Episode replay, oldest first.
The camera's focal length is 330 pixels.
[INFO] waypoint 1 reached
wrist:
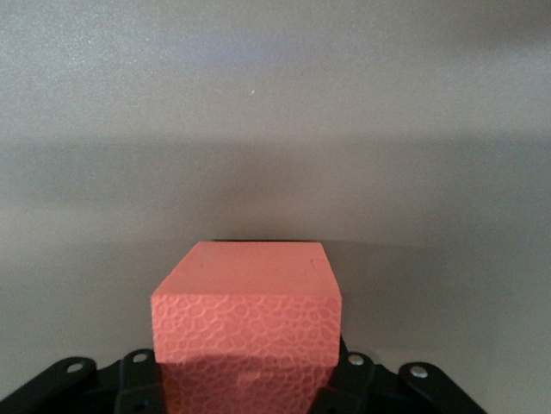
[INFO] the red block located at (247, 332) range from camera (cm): 10.3
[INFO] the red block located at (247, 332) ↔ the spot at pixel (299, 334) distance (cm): 1.6
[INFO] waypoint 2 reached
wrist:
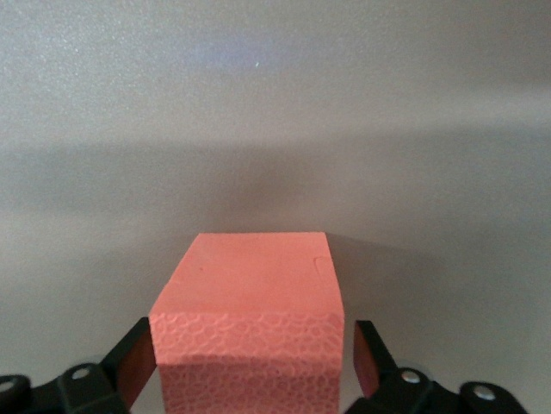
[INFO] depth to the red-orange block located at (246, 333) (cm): 10.0
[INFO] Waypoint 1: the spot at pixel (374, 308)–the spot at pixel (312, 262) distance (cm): 6.2
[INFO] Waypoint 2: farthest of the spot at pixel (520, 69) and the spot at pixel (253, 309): spot at pixel (520, 69)
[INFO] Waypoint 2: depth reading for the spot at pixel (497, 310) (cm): 15.9
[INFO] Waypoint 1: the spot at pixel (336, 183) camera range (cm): 15.2
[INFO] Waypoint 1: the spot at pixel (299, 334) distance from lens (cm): 10.3
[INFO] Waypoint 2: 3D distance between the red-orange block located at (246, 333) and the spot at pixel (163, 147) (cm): 8.5
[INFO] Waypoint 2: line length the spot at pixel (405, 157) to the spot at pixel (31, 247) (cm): 17.6
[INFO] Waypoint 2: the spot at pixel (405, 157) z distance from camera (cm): 13.8
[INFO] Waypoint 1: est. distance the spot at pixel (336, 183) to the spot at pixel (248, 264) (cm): 5.6
